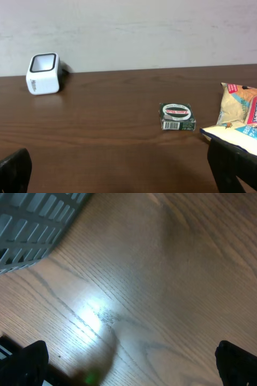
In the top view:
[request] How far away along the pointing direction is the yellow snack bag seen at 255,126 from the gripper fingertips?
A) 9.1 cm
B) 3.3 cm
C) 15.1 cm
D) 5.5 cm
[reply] C)
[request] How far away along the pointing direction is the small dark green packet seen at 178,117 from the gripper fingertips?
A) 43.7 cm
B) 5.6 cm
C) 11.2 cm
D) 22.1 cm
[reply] D)
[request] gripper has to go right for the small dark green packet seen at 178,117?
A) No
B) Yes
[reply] B)
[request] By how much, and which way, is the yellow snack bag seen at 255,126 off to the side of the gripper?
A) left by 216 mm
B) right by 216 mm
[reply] B)
